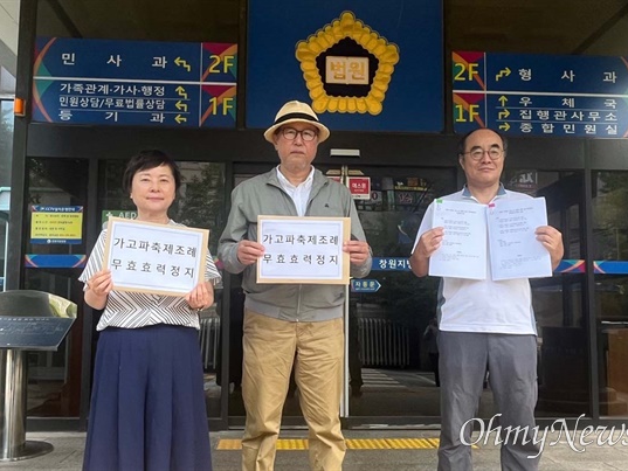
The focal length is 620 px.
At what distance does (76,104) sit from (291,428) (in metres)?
3.19

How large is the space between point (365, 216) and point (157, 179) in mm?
2815

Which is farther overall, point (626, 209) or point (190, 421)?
point (626, 209)

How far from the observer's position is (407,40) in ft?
17.6

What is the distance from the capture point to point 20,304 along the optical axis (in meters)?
4.26

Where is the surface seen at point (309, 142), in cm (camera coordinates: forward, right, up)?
(308, -2, 46)

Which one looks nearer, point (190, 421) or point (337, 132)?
point (190, 421)

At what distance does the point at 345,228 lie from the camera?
9.55 ft

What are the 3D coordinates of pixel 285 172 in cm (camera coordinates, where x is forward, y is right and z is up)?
(314, -14, 32)

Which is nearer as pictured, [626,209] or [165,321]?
[165,321]

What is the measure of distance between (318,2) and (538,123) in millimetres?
2158

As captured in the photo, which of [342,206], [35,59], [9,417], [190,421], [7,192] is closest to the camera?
[190,421]

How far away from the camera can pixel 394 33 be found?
5.38 metres

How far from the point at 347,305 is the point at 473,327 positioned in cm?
217

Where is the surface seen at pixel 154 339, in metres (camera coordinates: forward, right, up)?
(2.62, -0.67, -0.44)

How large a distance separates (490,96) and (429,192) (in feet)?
3.22

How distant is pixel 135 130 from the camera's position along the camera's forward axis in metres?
5.07

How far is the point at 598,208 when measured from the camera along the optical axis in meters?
5.38

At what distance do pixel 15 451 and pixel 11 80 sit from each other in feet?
18.5

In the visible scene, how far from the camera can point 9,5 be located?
216 inches

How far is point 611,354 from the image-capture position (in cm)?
532

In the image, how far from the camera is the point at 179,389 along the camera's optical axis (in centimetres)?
263

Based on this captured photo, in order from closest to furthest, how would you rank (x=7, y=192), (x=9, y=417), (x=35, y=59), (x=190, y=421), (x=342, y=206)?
(x=190, y=421)
(x=342, y=206)
(x=9, y=417)
(x=35, y=59)
(x=7, y=192)
